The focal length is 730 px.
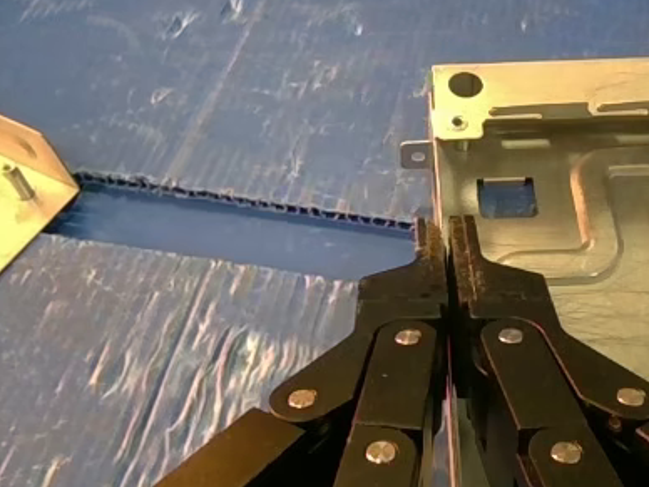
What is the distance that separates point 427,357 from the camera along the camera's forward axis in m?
0.108

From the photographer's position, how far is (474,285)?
0.430 ft

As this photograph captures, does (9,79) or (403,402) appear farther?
(9,79)

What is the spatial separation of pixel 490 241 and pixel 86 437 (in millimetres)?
106

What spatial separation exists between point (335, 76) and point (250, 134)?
0.035m

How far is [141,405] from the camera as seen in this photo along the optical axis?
0.578 ft

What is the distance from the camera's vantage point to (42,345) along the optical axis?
189 mm

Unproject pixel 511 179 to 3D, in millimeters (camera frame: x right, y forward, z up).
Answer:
(48, 184, 16)

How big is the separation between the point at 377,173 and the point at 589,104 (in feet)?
0.206

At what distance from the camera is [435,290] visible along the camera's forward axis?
13.0cm

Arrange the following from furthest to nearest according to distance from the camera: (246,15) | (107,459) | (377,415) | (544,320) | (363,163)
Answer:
(246,15)
(363,163)
(107,459)
(544,320)
(377,415)

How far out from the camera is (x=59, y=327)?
192 millimetres

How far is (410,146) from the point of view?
0.199 meters

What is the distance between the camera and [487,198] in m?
0.184

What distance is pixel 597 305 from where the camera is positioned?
0.549 feet

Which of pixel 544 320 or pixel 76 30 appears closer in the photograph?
pixel 544 320

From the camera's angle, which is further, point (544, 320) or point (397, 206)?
point (397, 206)

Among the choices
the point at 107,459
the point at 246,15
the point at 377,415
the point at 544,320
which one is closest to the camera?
the point at 377,415

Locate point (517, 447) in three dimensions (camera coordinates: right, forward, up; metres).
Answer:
(0.024, 0.090, -0.026)

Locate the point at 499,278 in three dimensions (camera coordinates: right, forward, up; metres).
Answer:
(0.033, 0.133, -0.007)

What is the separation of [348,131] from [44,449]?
0.382 ft

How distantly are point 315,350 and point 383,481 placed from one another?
9.5 cm
